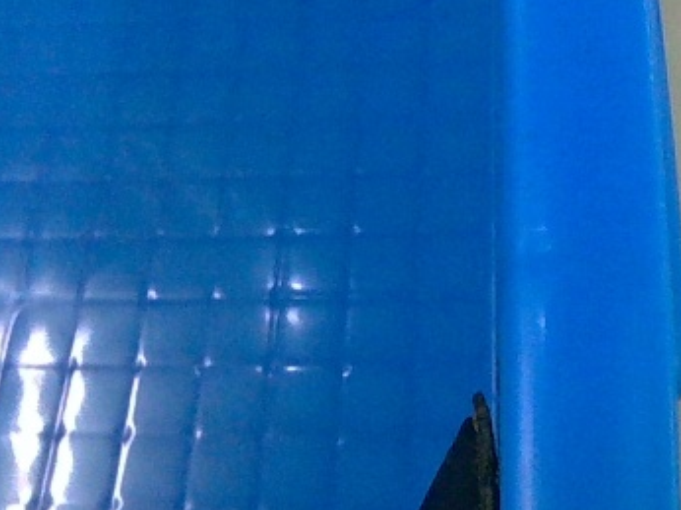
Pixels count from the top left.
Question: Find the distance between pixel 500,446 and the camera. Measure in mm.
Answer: Close to 71 millimetres.

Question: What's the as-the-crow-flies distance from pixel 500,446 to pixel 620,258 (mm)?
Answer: The distance is about 20 millimetres.

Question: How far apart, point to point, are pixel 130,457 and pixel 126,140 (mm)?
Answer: approx 107 millimetres

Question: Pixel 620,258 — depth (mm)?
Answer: Close to 70 millimetres.

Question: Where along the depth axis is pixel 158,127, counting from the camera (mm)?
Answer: 280 millimetres or so.

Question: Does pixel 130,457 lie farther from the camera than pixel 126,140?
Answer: No.

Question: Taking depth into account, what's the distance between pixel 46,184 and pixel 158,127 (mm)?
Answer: That's roughly 42 millimetres.

